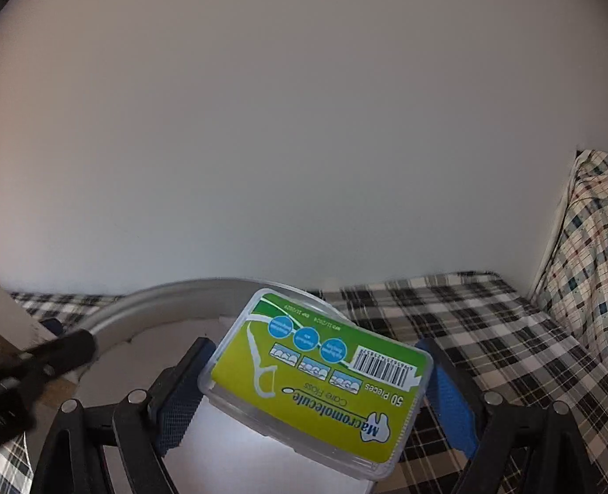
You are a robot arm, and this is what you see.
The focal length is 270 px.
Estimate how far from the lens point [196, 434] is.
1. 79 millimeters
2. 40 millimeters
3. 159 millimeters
3

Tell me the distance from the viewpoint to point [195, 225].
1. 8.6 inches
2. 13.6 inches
2

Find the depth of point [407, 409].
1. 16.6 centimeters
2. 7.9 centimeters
2

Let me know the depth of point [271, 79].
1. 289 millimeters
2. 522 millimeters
1

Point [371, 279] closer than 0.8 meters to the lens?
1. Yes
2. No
1

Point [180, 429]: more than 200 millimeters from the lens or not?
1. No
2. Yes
1

